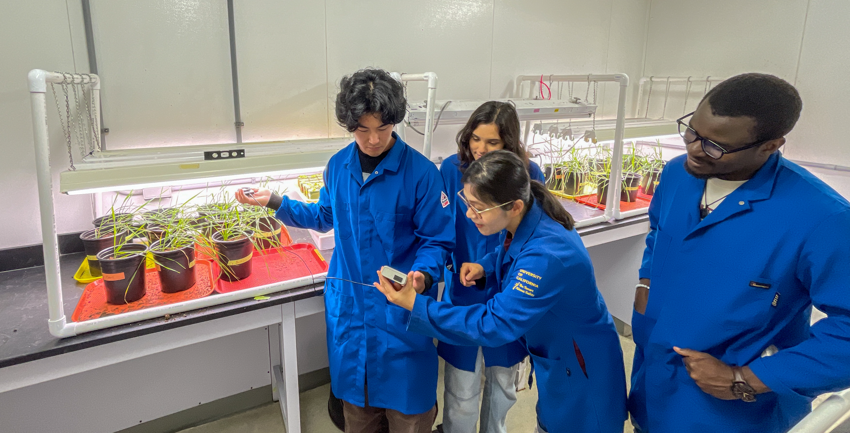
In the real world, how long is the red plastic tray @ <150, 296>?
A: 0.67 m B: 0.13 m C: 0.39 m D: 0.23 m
C
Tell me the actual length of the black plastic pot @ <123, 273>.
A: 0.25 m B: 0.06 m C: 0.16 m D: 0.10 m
C
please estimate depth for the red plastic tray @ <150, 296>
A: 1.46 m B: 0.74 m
A
